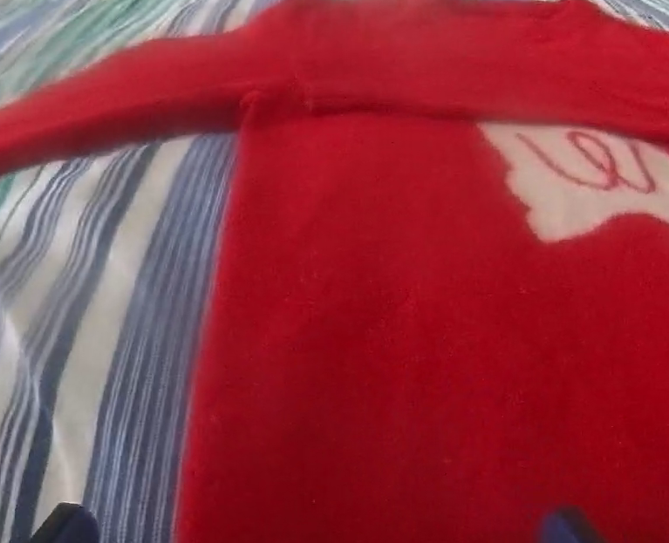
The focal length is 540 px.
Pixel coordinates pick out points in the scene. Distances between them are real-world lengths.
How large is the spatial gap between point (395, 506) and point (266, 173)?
5.90 inches

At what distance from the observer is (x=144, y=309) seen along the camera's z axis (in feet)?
0.56

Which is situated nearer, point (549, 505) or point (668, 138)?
point (549, 505)

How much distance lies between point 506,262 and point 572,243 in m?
0.03

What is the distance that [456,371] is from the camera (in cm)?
15.0

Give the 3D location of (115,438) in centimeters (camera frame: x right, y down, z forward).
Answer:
(-6.0, 4.5, 13.4)

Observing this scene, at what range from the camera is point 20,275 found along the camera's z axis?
18.0 cm

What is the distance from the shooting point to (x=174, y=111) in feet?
0.86

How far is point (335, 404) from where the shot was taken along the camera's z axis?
0.14 m

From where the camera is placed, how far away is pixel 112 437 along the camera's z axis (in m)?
0.13

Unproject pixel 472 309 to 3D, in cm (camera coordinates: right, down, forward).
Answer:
(4.4, 1.1, 16.7)

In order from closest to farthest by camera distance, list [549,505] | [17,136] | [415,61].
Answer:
1. [549,505]
2. [17,136]
3. [415,61]

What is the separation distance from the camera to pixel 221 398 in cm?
14.4

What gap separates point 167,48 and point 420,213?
0.23m

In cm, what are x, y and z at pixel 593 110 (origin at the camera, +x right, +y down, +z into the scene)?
(14.5, -9.6, 27.1)

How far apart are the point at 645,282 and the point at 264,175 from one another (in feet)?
0.51

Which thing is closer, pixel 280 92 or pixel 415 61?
pixel 280 92

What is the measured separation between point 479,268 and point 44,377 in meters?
0.15

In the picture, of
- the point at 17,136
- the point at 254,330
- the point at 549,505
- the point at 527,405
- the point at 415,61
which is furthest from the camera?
the point at 415,61

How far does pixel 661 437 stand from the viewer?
13.2 cm

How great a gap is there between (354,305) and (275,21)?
0.865ft

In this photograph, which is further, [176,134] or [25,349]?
[176,134]

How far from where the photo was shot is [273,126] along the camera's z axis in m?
0.25
